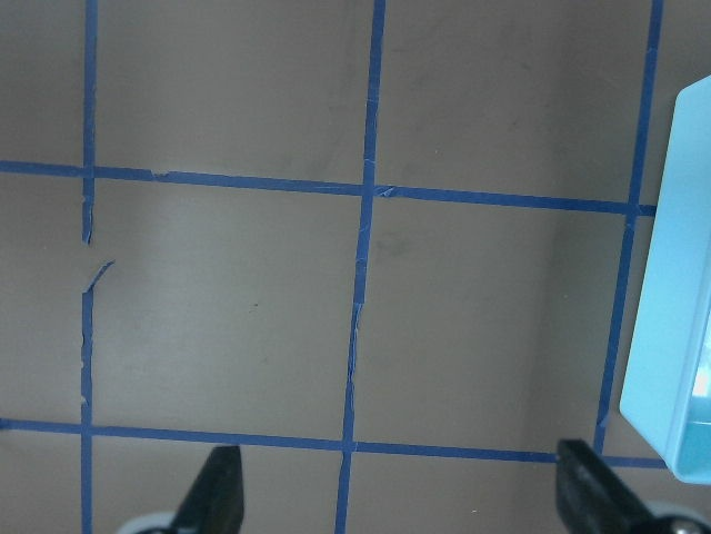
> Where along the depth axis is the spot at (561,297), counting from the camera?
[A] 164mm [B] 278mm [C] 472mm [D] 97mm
C
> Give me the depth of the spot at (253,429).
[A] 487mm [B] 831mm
A
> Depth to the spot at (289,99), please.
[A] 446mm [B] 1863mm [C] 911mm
A
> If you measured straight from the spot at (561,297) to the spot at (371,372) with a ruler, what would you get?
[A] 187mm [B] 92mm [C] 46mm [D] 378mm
A
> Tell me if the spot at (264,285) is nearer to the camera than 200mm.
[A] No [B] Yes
A
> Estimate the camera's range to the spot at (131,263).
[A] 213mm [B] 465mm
B
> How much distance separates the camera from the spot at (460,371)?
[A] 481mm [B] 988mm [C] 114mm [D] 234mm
A
